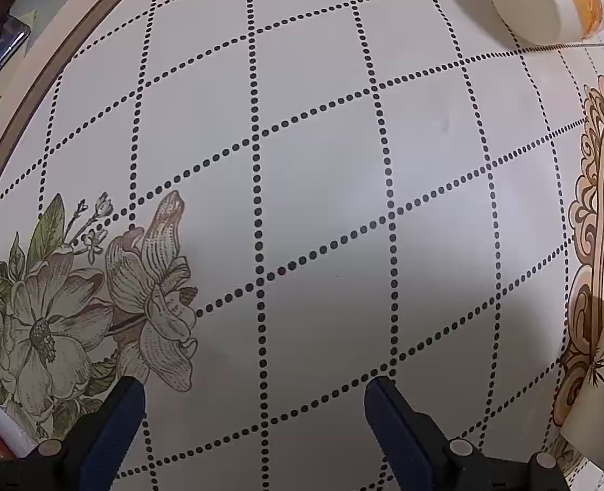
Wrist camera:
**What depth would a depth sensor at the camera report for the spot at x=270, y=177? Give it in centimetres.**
15.6 centimetres.

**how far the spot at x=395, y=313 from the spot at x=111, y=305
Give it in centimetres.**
14.2 centimetres.

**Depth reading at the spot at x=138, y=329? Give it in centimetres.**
14.4 centimetres.

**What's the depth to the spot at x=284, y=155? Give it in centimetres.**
15.7 centimetres.

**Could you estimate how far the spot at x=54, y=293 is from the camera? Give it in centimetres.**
14.3 centimetres.

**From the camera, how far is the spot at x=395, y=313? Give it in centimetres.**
15.3 centimetres.

